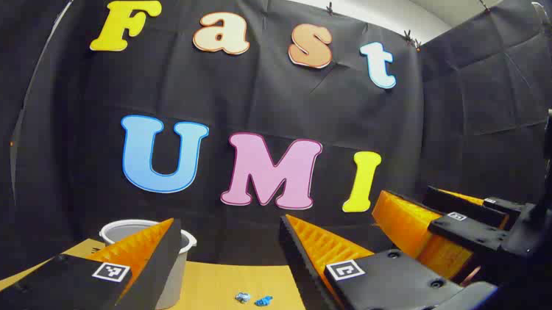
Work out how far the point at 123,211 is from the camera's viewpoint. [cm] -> Looks like 68.6 centimetres.
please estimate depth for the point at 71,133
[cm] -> 60.5 centimetres.
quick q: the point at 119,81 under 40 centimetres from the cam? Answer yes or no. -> no
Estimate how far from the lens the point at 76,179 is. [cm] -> The depth is 63.1 centimetres.
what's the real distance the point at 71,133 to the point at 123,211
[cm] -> Estimated: 37.9 centimetres.
